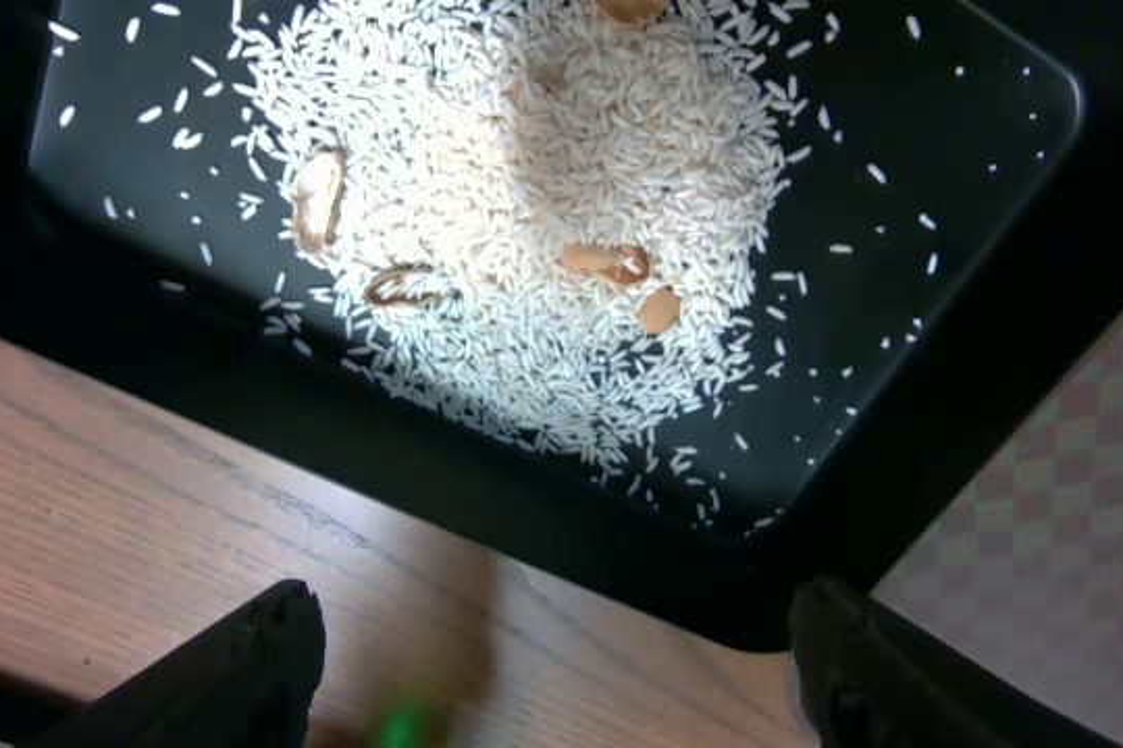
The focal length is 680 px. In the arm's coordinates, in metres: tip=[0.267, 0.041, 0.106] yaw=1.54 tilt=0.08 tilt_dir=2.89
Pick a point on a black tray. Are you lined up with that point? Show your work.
Black tray: pixel (32, 271)
Where the gripper would land: (542, 346)
Error right in the picture: about -0.139 m
Error up in the picture: about 0.024 m
Picture right, in the arm's axes = (cos(yaw), sin(yaw)) = (cos(1.54), sin(1.54)) = (0.031, 1.000)
Picture up, in the arm's axes = (-sin(yaw), cos(yaw)) = (-1.000, 0.031)
Move = error right * picture right + error up * picture up = -0.139 * (0.031, 1.000) + 0.024 * (-1.000, 0.031) = (-0.028, -0.138) m
New position = tip + move = (0.267, 0.041) + (-0.028, -0.138) = (0.239, -0.097) m
Length of the move = sqrt((-0.028)^2 + (-0.138)^2) = 0.141 m
Lined up (within 0.02 m)? 0.141 >= 0.02, so no
